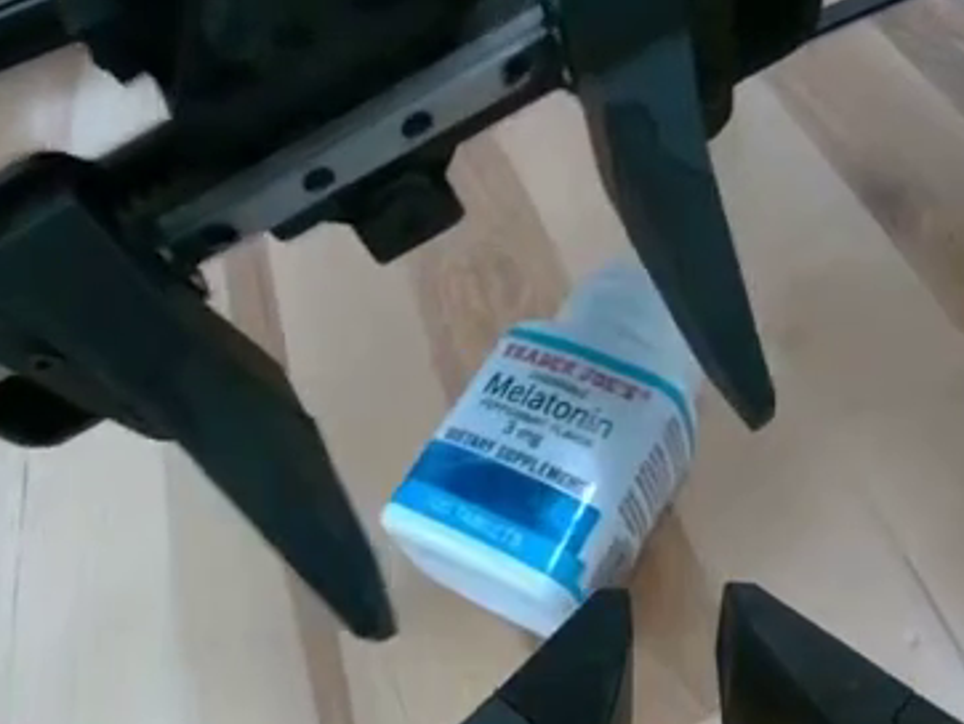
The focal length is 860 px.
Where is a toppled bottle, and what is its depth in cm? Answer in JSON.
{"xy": [541, 485], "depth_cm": 17.7}
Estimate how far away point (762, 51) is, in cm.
18.2
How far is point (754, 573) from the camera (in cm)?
20.4
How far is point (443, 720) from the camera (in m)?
0.201
